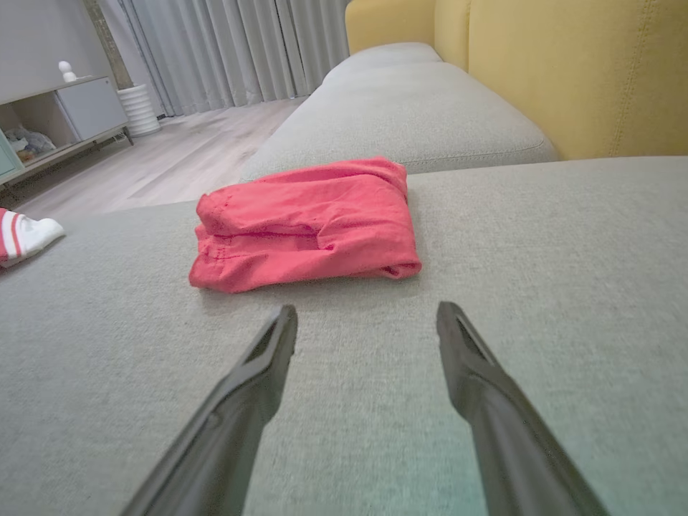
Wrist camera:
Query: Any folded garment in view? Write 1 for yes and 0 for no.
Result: 1
